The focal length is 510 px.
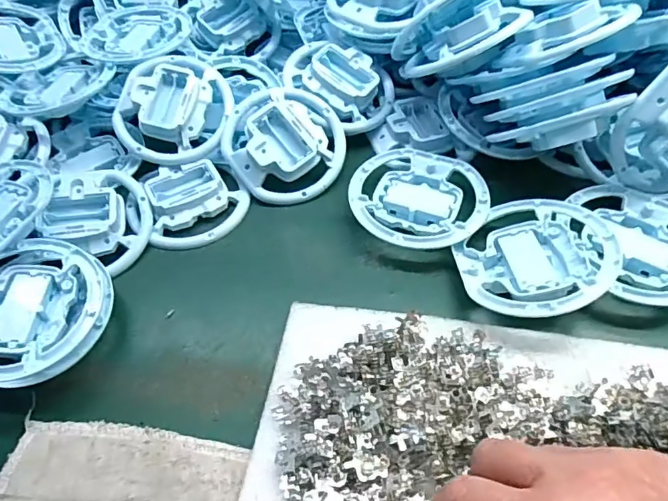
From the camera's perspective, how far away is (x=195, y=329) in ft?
1.166

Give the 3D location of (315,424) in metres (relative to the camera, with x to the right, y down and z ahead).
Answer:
(-0.011, 0.099, 0.290)

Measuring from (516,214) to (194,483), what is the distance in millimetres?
289

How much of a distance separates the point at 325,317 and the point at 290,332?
0.026m

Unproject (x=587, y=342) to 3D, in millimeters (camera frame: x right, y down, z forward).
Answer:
(163, 59, 341)

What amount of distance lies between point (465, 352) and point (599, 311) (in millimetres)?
121

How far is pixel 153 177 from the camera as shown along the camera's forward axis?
0.428 m

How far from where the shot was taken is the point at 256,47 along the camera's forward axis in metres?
0.544

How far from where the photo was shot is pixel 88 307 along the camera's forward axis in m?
0.329

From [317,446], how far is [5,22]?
0.509 meters

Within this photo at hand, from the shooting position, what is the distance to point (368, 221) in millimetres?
389

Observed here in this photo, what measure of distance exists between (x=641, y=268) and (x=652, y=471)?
0.203 m

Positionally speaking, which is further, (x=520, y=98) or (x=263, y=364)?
(x=520, y=98)

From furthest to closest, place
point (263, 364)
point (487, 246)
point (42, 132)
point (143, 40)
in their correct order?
point (143, 40) > point (42, 132) > point (487, 246) > point (263, 364)

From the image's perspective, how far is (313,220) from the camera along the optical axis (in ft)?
1.354

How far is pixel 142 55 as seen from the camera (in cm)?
46.8

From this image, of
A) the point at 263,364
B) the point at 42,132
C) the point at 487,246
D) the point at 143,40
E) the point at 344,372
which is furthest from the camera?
the point at 143,40

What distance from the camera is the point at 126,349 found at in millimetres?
346

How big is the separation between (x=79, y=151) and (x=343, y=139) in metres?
0.246

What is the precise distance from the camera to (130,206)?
1.391 ft

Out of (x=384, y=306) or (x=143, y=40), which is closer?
(x=384, y=306)

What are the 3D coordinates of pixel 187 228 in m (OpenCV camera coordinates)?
(-0.120, -0.018, 0.411)

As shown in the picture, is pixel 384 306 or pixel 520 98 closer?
pixel 384 306
